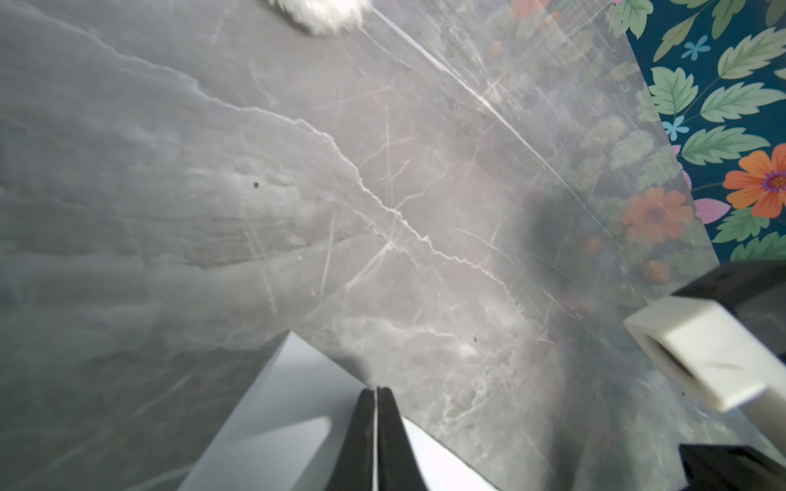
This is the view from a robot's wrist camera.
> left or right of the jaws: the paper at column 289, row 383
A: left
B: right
A
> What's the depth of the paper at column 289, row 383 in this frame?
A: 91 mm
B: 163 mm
A
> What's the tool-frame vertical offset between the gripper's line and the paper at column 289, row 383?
10 mm up.
